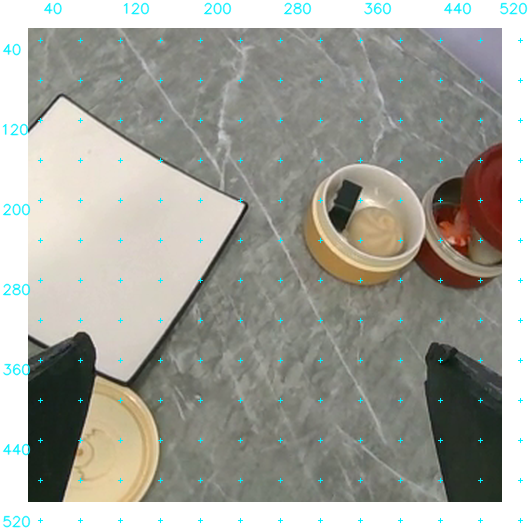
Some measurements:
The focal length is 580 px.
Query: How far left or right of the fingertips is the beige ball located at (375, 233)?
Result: right by 3.7 inches
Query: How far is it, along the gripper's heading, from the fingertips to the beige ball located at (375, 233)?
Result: 12.4 inches
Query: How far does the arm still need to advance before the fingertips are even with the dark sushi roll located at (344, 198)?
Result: 13.4 inches
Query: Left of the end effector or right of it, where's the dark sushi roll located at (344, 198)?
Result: right
